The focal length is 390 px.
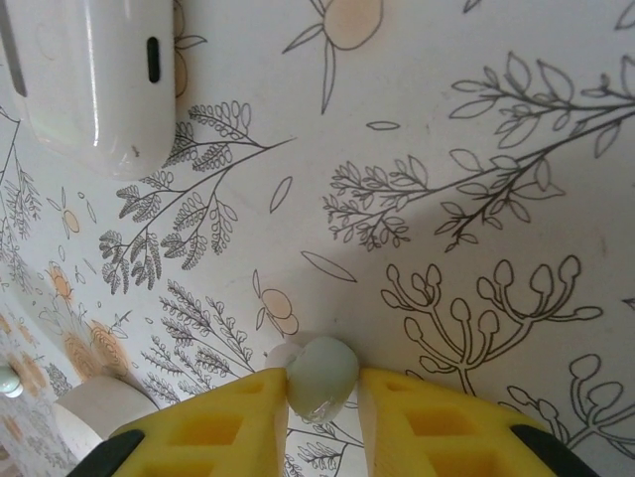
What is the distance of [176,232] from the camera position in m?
0.111

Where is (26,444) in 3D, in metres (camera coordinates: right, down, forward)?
(-0.315, 0.221, 0.411)

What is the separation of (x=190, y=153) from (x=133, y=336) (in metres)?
0.095

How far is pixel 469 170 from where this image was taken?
0.061 meters

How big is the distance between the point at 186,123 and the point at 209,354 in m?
0.074

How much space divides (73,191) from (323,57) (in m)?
0.114

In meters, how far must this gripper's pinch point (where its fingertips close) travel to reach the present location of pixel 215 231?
0.048

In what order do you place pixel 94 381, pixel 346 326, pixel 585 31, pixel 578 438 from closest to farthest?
pixel 585 31 → pixel 578 438 → pixel 346 326 → pixel 94 381

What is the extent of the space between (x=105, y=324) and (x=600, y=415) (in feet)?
0.571

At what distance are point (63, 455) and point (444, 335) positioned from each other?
387 mm

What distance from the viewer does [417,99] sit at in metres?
0.061

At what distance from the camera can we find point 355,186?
7.3 cm

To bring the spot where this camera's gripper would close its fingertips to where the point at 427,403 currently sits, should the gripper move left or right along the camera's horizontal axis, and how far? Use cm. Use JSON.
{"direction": "right", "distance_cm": 1.9}

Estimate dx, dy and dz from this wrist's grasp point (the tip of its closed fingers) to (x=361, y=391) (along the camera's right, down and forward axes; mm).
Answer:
(8, -1, -5)

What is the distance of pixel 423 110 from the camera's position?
0.201 ft

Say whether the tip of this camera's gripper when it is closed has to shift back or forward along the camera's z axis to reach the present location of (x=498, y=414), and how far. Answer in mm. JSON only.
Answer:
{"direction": "back", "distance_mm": 27}

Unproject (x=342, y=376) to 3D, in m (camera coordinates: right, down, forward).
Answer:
(0.005, 0.030, 0.084)

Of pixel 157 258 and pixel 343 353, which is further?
pixel 157 258

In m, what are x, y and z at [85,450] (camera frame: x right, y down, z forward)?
(-0.096, 0.087, 0.157)

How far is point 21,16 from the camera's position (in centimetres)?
7.4

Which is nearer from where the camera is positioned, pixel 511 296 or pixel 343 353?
pixel 511 296

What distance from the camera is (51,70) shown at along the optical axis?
3.02 inches

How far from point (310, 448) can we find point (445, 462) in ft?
0.220

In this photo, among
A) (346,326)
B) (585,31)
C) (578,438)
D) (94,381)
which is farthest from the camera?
(94,381)

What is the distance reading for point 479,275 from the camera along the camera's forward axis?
66 millimetres

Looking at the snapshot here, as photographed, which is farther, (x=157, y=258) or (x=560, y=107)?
(x=157, y=258)

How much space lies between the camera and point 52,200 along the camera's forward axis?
0.489 ft
